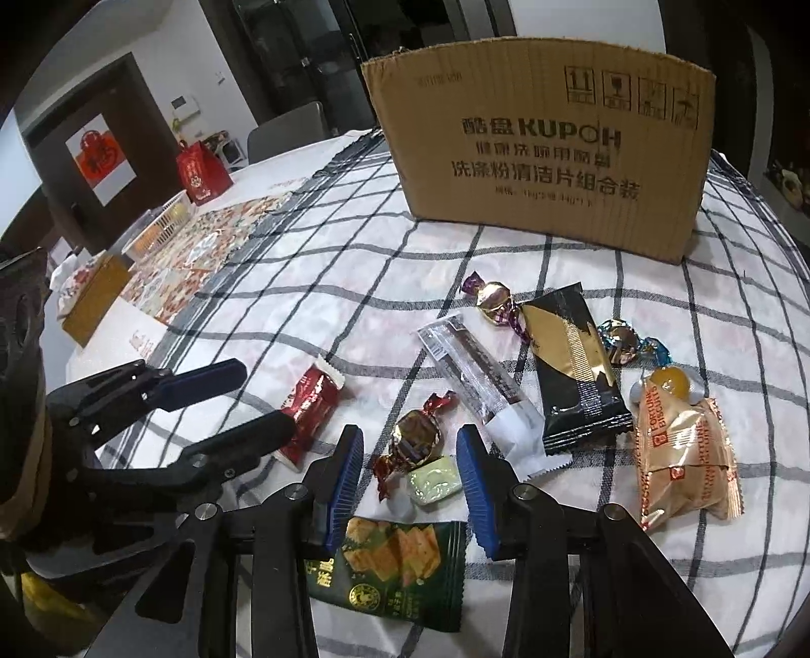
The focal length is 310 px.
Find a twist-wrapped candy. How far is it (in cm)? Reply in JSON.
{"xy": [417, 433], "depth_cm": 13.9}
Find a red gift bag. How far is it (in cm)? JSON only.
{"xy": [203, 176], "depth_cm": 62.2}
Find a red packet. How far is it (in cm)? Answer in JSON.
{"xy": [310, 403], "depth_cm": 16.3}
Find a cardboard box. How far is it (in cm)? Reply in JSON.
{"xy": [583, 140], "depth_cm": 13.5}
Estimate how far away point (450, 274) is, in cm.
21.5
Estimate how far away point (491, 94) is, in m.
0.138
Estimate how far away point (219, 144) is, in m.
1.477
